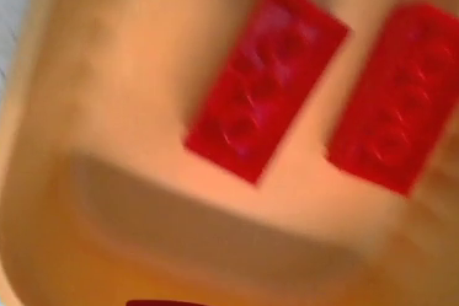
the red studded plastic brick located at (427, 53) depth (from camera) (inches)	6.6
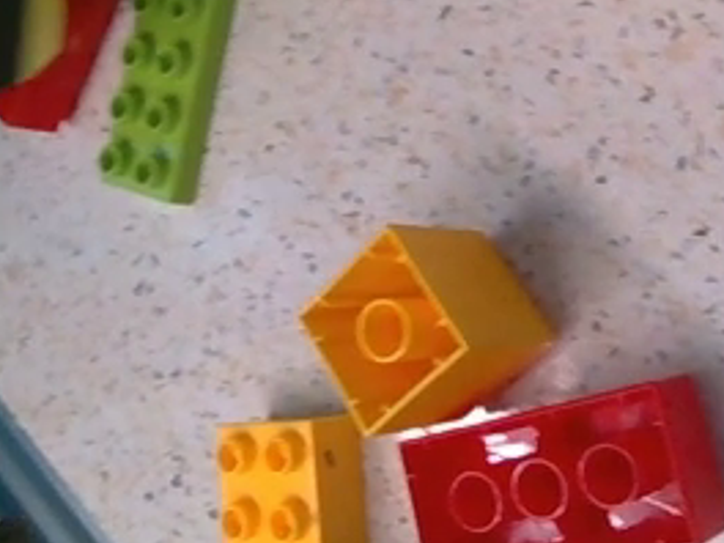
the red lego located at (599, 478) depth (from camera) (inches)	8.4
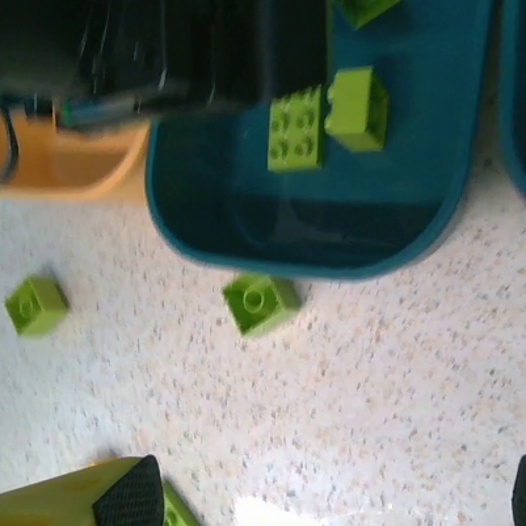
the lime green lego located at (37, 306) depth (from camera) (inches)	14.2
